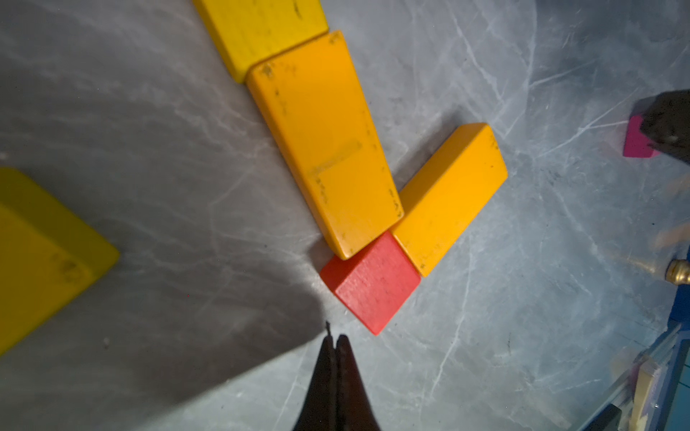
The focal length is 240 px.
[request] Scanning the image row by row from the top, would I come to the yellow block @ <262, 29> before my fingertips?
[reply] Yes
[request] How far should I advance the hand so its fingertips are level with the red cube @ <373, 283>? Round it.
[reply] 1 cm
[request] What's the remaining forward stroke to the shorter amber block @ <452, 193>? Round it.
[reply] 3 cm
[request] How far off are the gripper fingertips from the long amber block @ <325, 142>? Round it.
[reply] 7 cm
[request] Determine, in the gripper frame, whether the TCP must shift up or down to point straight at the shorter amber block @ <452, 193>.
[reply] Up
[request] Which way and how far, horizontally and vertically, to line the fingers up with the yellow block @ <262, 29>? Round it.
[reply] 2 cm left, 10 cm up
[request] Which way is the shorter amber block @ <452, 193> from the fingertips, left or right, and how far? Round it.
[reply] 5 cm right
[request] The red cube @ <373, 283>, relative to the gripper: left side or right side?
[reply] Right
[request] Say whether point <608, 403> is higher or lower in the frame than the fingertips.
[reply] Lower
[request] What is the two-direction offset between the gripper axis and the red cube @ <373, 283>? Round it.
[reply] 1 cm right, 2 cm up
